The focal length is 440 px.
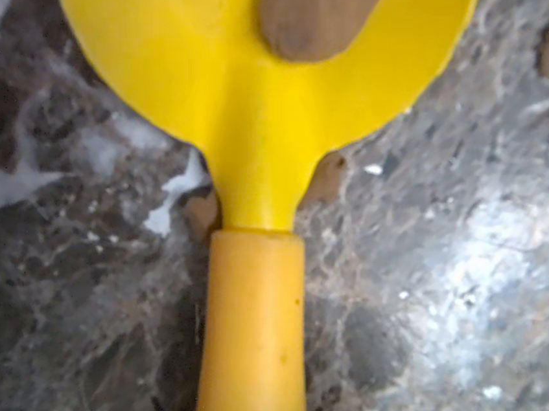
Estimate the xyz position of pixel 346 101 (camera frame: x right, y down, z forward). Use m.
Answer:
(0.013, -0.017, 0.078)

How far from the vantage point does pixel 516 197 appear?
88 mm

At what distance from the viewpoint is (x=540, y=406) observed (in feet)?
0.295

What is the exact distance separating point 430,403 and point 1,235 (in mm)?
96

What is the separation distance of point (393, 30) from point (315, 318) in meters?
0.052

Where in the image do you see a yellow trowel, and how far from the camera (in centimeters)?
(251,155), 7.6 centimeters

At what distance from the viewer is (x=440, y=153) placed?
0.088 meters

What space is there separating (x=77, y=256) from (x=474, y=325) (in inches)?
3.30

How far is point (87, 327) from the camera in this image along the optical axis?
0.090m

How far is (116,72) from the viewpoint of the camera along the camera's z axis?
77 mm

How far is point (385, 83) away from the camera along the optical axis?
0.077 m

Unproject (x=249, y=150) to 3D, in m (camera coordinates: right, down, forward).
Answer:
(-0.004, -0.009, 0.076)

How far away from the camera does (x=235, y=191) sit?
0.077m

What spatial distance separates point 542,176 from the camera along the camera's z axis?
0.289 ft

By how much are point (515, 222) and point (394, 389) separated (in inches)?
1.61
